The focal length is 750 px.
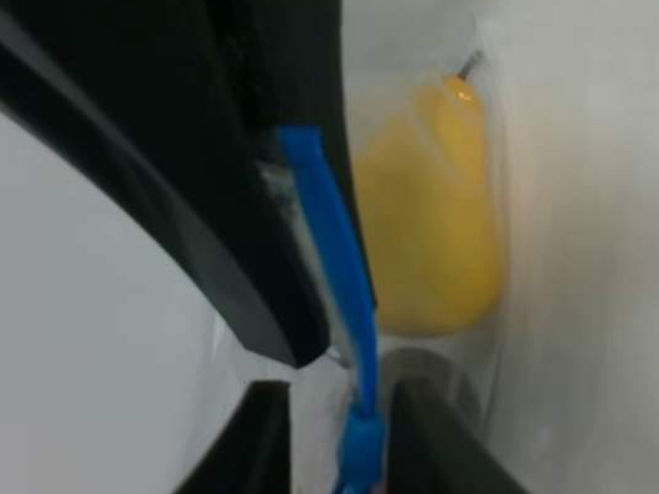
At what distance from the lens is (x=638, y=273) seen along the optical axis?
0.708 ft

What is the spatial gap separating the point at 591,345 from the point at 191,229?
15.7 cm

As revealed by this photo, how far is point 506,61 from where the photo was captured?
0.832 feet

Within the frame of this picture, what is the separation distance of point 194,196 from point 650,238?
16.1 centimetres

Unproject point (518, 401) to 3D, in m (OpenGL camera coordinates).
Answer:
(0.058, -0.048, -0.237)

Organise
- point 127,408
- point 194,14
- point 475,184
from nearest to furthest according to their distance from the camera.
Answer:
point 194,14 < point 475,184 < point 127,408

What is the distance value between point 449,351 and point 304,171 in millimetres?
160

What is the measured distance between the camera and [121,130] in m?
0.085

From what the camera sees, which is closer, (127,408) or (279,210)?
(279,210)

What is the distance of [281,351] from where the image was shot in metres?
0.116

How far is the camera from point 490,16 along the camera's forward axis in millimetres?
260

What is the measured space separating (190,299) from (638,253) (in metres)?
0.193

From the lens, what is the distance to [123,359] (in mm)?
353

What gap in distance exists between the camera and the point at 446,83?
237 mm

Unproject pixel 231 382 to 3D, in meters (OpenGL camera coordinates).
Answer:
(-0.042, -0.058, -0.320)

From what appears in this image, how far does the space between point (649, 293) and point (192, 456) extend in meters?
0.198

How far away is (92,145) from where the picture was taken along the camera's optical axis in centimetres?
10.7

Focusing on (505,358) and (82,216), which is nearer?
(505,358)

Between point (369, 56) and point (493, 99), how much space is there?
6.1 cm

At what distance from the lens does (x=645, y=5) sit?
22.4 centimetres

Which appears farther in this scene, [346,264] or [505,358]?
[505,358]

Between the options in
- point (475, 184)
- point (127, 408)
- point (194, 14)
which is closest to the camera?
point (194, 14)

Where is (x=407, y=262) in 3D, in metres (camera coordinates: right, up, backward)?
(0.023, -0.005, -0.222)
